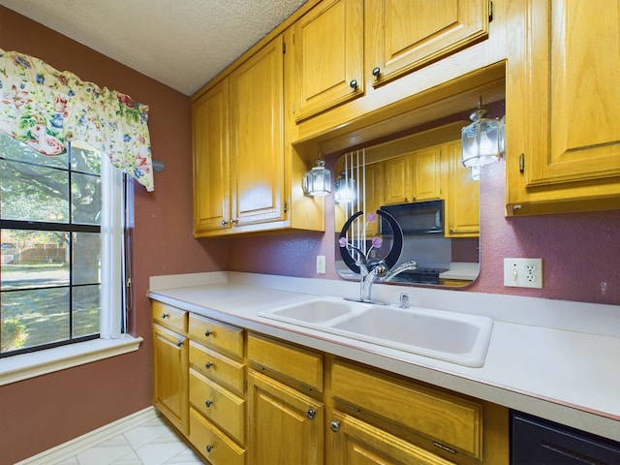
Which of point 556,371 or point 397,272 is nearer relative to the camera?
point 556,371

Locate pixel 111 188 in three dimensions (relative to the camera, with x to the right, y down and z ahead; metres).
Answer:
(-1.30, -0.29, 1.76)

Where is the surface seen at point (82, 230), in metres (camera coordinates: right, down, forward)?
(-1.46, -0.02, 1.73)

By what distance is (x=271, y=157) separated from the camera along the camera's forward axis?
1.50 meters

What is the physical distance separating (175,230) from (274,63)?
136 centimetres

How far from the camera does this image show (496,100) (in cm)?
106

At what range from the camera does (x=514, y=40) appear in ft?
2.55

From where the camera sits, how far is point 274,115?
4.83 feet

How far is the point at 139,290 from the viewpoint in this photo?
6.04 feet

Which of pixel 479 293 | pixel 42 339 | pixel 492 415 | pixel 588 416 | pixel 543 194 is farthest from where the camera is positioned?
pixel 42 339

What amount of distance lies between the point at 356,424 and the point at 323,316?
0.62 metres

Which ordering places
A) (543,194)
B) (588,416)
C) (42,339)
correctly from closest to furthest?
1. (588,416)
2. (543,194)
3. (42,339)

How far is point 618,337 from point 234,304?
4.83 feet

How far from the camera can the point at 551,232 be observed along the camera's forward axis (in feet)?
3.20

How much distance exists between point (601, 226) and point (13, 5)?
278 cm

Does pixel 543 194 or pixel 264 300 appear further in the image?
pixel 264 300

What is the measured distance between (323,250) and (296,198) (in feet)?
1.26

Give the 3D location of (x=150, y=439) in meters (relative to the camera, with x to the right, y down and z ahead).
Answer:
(-0.97, 1.26, 1.65)

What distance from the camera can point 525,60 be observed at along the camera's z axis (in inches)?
29.9

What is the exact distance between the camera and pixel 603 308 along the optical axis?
2.88 feet

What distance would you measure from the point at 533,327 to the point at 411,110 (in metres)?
0.95

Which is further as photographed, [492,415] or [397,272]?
[397,272]

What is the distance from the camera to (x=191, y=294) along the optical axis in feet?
5.77
